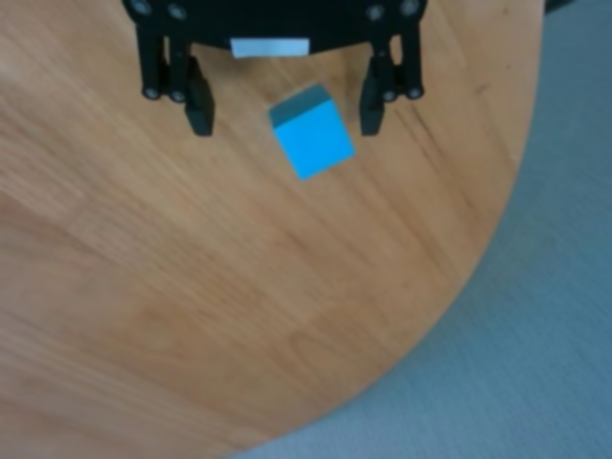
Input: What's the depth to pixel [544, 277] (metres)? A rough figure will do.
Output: roughly 0.38m
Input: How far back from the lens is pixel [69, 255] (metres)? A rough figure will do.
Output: roughly 0.22m
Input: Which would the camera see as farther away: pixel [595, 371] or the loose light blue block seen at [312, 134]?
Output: pixel [595, 371]
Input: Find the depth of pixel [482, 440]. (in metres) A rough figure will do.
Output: roughly 0.30m
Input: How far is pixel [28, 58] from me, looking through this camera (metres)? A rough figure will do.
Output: roughly 0.16m
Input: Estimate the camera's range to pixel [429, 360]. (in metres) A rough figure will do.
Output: roughly 0.37m
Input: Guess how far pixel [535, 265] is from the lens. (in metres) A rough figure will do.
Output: roughly 0.40m
